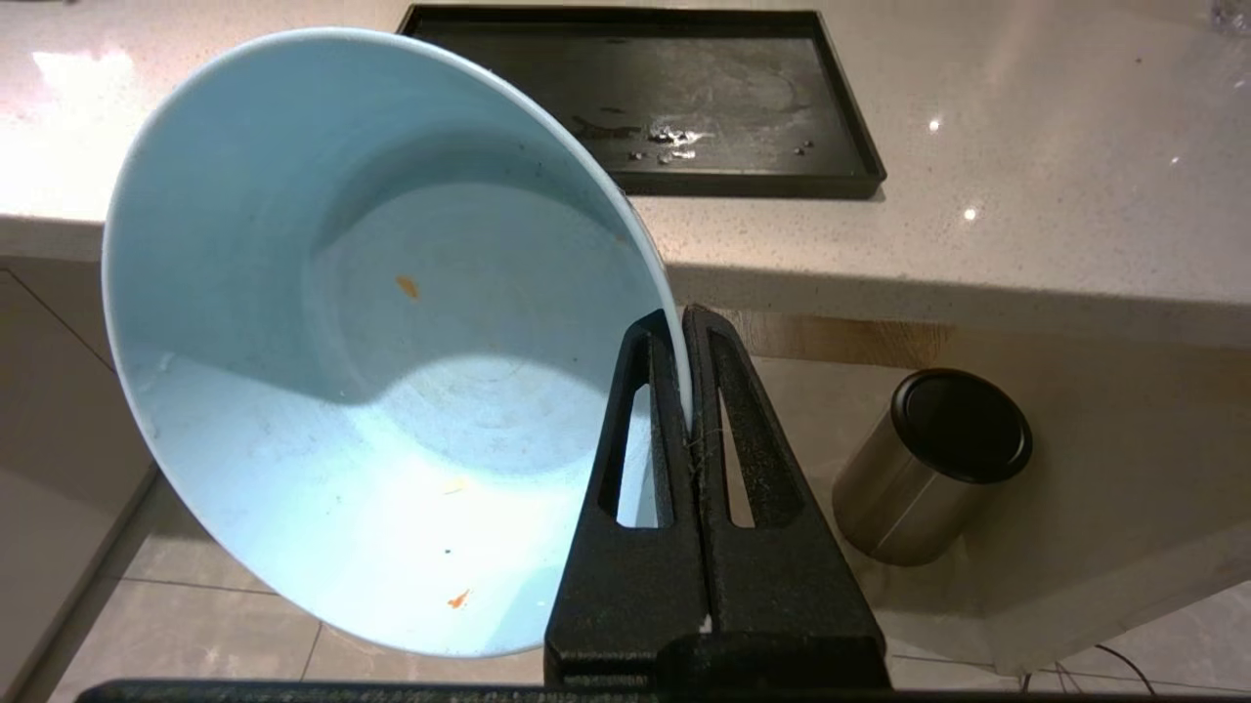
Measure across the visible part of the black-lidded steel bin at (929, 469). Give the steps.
Physical span ≈ 19.1 cm
Opposite edges: (878, 421), (973, 511)
Apparent span = √((973 − 878)² + (511 − 421)²) = 131 px
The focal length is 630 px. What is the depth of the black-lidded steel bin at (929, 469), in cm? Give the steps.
Depth = focal length × physical span / apparent span = 630 × 19.1 / 131 = 91.9 cm
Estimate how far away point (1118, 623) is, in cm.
77.3
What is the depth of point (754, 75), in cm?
51.9
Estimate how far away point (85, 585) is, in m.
1.036
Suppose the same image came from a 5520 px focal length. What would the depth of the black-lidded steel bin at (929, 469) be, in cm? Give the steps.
Depth = focal length × physical span / apparent span = 5520 × 19.1 / 131 = 804.8 cm
